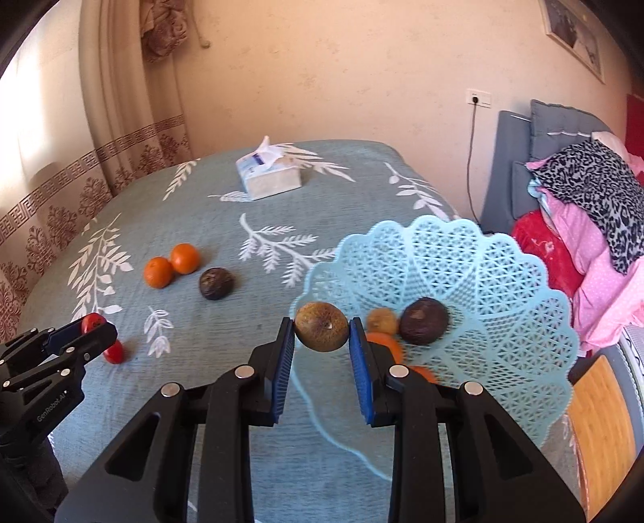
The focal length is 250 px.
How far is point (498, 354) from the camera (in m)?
0.156
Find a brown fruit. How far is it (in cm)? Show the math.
Pixel: (321, 327)
Endpoints: (295, 327), (348, 327)
Size in pixels = 348 - 295 = 53 px
Real size ≈ 2.5 cm
Distance from the camera = focal length · real size / size in pixels = 250 · 2.5 / 53 = 11.8 cm
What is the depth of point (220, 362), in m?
0.188
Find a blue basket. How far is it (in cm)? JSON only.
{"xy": [503, 274], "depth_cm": 18.0}
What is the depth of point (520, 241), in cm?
100.1
